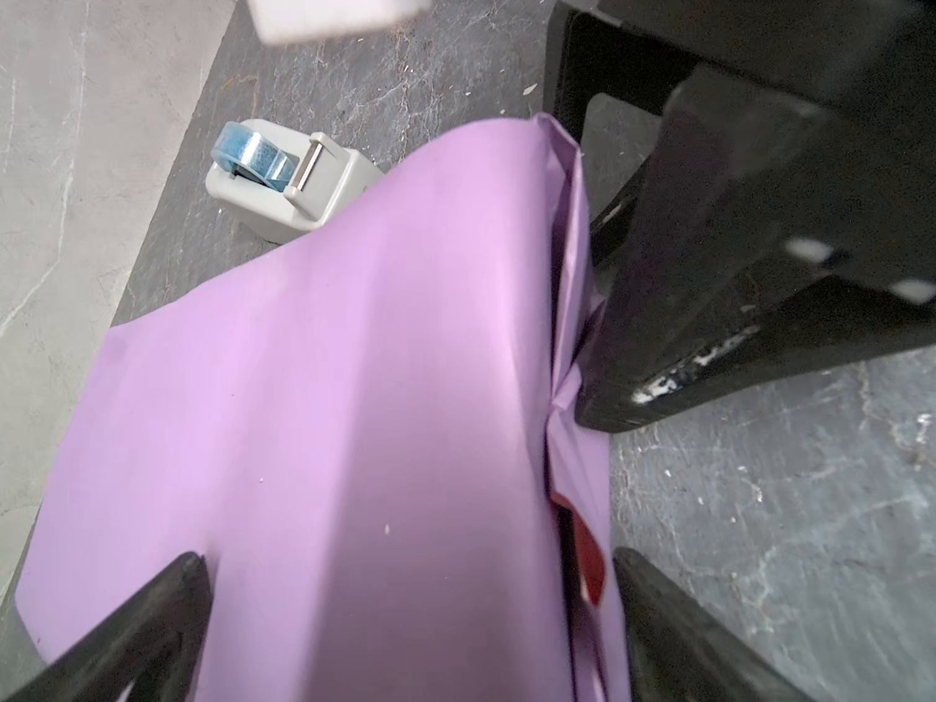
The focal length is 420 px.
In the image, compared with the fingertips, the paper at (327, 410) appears higher.
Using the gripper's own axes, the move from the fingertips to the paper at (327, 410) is 0.018 m left, 0.031 m up and 0.020 m forward.
